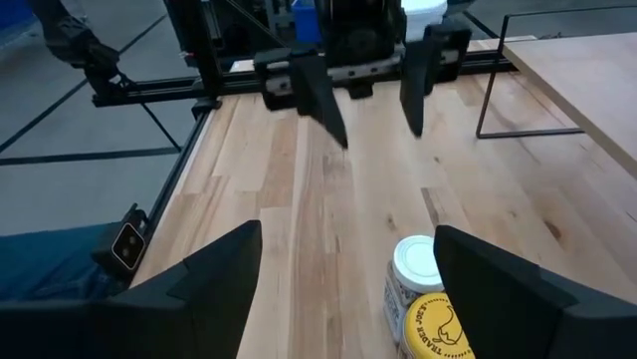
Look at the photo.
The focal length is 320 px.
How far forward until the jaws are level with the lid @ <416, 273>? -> 3.9 inches
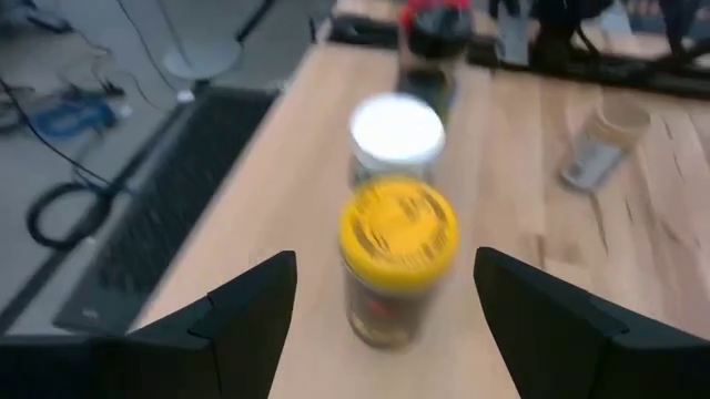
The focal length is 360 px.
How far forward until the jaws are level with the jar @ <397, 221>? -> 1.6 inches
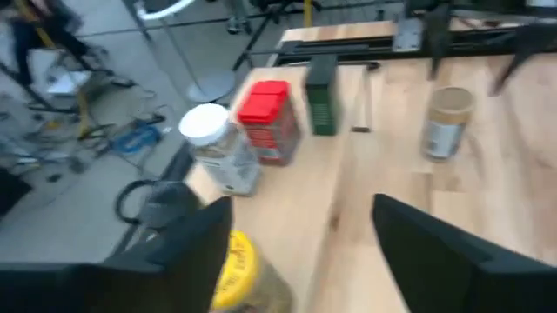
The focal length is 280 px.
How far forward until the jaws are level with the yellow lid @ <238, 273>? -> 1.4 inches
